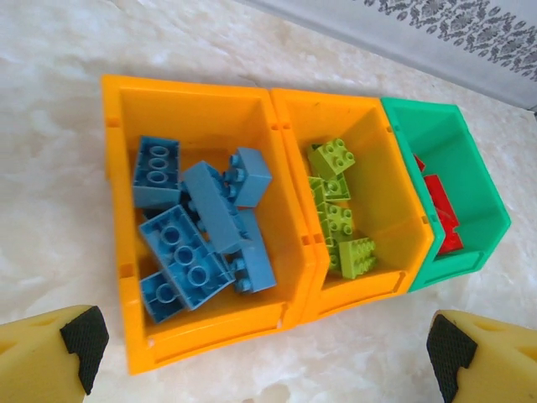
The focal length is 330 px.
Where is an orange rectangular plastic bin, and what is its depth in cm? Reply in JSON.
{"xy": [215, 119], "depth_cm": 26.2}
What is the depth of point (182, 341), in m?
0.206
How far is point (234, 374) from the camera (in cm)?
24.8
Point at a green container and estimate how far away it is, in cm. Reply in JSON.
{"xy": [431, 130], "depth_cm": 37.6}
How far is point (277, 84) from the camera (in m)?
0.375
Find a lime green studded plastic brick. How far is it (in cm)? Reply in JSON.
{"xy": [331, 159], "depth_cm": 31.8}
